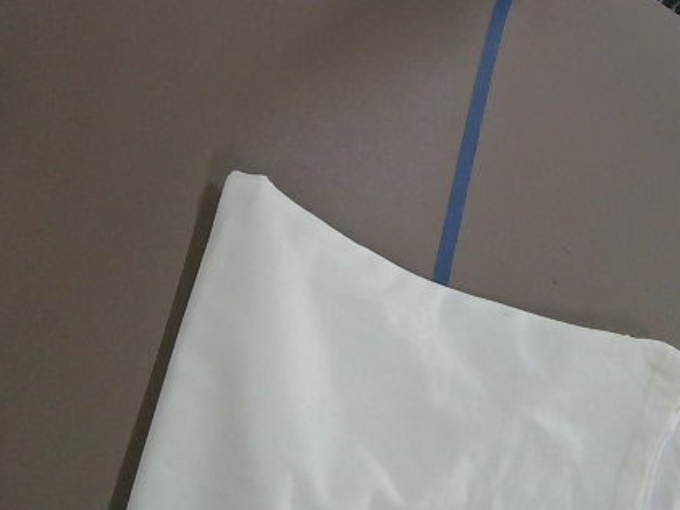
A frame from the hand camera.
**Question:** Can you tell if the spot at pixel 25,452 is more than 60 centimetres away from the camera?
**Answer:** nope

